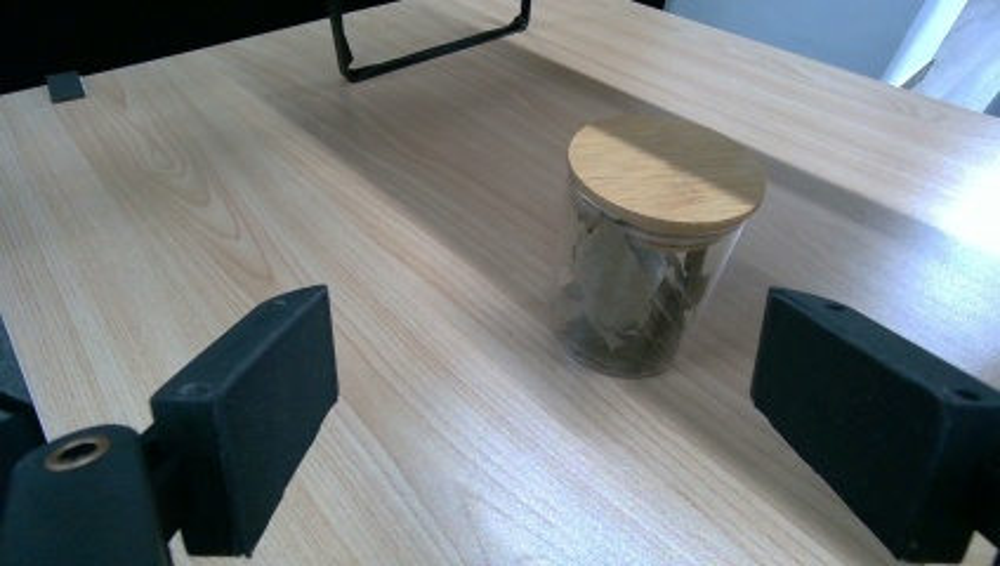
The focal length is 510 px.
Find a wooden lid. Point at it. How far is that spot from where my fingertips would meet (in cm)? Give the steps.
Where the fingertips would meet: pixel (539, 312), depth: about 11.2 cm
Wooden lid: pixel (670, 178), depth: about 17.1 cm
Ahead = object depth - fingertip depth = 17.1 - 11.2 = 5.9 cm
Right of the fingertips: about 4.9 cm
Down from the fingertips: about -4.1 cm
Straight-line distance = sqrt(ahead^2 + right^2 + down^2) = sqrt(5.9^2 + 4.9^2 + (-4.1)^2) = 8.7 cm
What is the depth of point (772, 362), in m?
0.095
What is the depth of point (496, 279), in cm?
25.4
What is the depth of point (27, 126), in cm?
34.3
